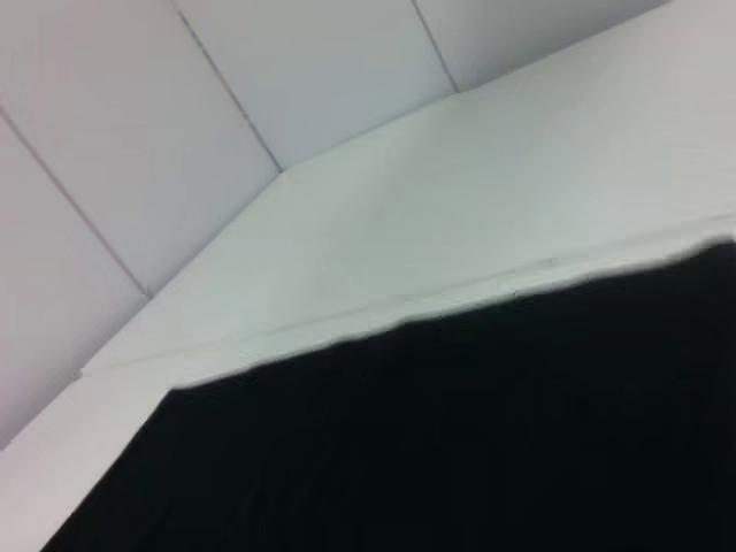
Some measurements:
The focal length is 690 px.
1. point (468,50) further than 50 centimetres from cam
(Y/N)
Y
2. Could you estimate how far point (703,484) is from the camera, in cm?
Point (703,484) sits about 29.0 centimetres away.
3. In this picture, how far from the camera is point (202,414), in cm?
It's roughly 60.6 centimetres from the lens.
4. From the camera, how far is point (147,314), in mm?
Around 1004 millimetres.
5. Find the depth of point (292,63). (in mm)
Around 1179 millimetres.
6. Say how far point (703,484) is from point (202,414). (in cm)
About 42.6 centimetres.
